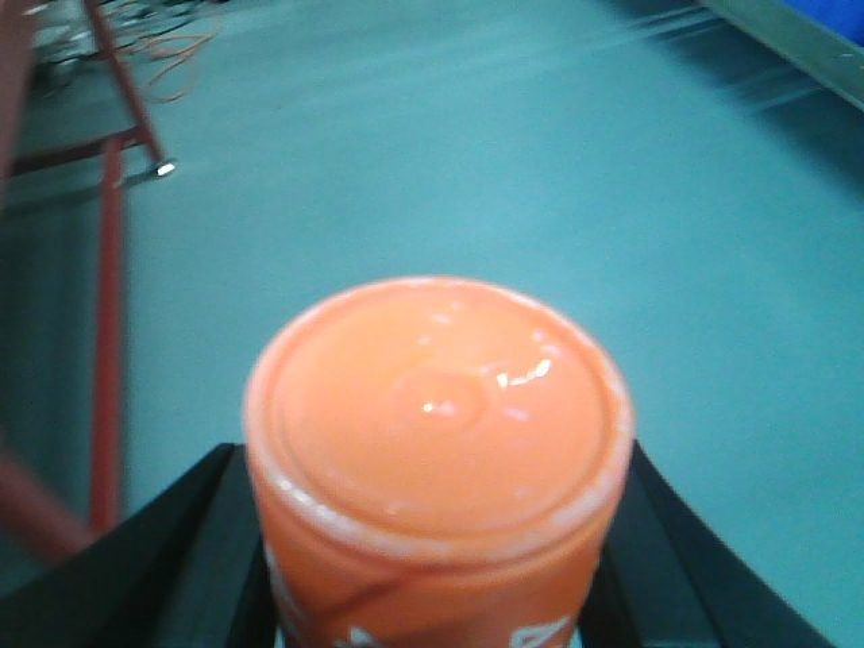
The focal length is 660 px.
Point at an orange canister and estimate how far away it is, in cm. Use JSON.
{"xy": [439, 405], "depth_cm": 9.9}
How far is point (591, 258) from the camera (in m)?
1.533
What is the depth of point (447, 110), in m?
1.981
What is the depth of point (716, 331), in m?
1.370
